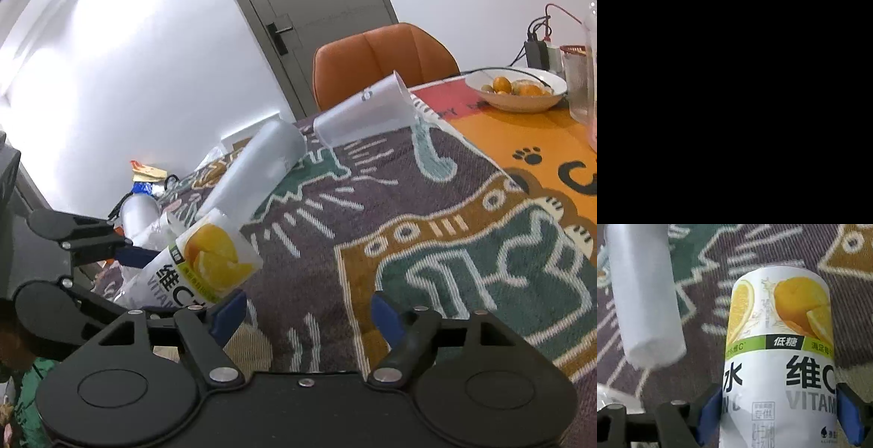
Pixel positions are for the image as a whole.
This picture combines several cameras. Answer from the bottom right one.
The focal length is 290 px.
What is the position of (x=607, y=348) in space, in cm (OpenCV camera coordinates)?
(-15.1, 1.6, 31.9)

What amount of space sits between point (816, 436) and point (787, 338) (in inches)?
1.76

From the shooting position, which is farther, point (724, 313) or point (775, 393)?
point (724, 313)

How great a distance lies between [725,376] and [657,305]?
134mm

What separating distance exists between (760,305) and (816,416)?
0.190 feet

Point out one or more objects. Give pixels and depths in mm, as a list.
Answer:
- frosted white cup [642,282]: 258 mm
- patterned tablecloth [862,247]: 228 mm
- orange-fruit label [779,355]: 125 mm

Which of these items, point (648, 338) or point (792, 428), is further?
point (648, 338)

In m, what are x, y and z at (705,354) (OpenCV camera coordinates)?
(-0.026, 0.016, 0.254)

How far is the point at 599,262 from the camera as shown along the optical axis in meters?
0.422

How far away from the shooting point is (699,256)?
0.313m

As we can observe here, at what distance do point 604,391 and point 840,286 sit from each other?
0.675 feet

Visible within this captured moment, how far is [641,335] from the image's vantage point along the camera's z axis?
229mm

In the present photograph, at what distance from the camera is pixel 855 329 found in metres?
0.202

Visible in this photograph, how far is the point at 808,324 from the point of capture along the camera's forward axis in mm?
132

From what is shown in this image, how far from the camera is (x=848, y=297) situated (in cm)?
21.5

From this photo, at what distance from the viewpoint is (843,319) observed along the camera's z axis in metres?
0.210

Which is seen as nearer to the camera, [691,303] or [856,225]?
[856,225]

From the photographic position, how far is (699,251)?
318 millimetres
